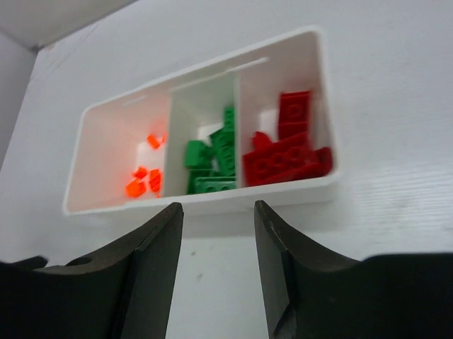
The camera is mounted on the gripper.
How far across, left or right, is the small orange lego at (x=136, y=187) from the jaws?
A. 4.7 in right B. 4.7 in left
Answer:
B
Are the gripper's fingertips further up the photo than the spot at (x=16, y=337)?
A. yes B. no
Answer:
A
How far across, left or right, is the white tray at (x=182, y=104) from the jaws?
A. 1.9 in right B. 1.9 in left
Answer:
B
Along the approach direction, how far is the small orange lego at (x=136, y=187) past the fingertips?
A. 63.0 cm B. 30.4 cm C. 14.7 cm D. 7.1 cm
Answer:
C
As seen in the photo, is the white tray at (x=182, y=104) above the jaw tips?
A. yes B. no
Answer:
A
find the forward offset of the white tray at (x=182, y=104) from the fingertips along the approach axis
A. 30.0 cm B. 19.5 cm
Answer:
B
